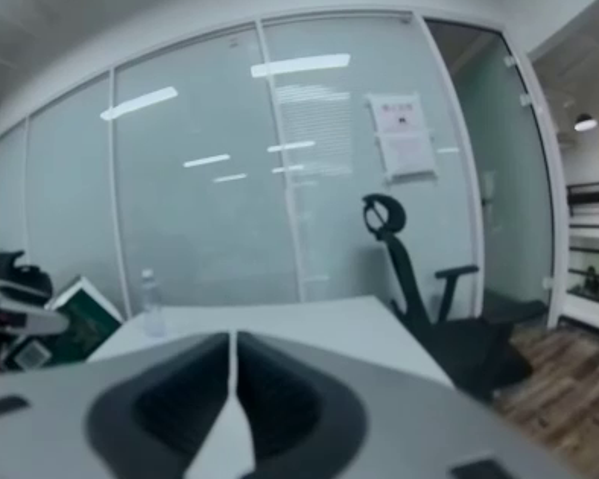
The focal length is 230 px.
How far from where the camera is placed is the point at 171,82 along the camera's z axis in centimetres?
108.0

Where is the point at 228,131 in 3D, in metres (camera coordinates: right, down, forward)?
(-0.368, -0.601, 1.138)

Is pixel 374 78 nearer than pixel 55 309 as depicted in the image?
No

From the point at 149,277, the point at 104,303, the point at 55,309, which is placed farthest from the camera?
the point at 149,277

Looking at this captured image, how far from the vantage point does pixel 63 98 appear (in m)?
0.990

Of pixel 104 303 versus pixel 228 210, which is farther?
pixel 228 210

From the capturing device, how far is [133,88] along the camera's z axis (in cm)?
105.7

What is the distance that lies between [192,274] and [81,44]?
2225 mm

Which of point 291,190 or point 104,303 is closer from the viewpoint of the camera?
point 104,303

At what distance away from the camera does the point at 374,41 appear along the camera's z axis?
1.161 m

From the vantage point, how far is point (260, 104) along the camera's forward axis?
3.738ft

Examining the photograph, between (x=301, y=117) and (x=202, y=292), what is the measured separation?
3.680 feet

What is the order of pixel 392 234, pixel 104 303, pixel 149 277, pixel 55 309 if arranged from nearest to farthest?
pixel 55 309
pixel 104 303
pixel 149 277
pixel 392 234

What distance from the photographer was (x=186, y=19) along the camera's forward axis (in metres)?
1.047

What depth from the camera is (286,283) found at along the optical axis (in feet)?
4.018

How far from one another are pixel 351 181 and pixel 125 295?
1519 millimetres

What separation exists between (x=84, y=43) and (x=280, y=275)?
248.2 cm

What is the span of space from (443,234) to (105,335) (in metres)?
1.498

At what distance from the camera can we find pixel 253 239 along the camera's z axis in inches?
47.02

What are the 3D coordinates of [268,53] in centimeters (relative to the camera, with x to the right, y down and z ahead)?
(-12.2, -109.6, 111.7)

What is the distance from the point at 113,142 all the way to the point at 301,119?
1.216 metres

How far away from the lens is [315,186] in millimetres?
1198

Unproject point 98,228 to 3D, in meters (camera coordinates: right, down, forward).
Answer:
(-1.294, -0.052, 1.111)
